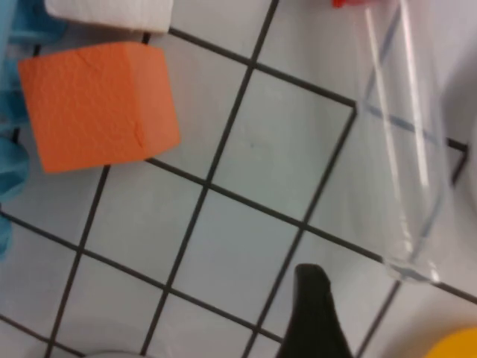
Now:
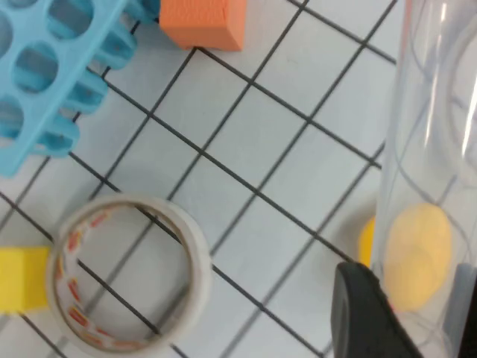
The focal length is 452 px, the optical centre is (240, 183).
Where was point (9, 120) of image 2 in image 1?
out of view
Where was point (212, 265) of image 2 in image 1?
out of view
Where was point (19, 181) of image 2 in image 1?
out of view
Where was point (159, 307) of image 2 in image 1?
out of view
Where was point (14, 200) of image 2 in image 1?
out of view
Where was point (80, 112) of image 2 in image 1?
out of view
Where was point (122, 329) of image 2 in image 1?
out of view
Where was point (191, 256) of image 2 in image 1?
out of view
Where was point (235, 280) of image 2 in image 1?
out of view
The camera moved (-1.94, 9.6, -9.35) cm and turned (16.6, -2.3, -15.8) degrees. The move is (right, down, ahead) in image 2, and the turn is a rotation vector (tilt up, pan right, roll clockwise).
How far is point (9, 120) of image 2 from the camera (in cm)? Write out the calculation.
Same point in image 1: out of view, so can't triangulate
Estimated depth ≈ 25.7 cm
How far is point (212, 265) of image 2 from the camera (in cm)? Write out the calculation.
Same point in image 1: out of view, so can't triangulate
Estimated depth ≈ 26.4 cm
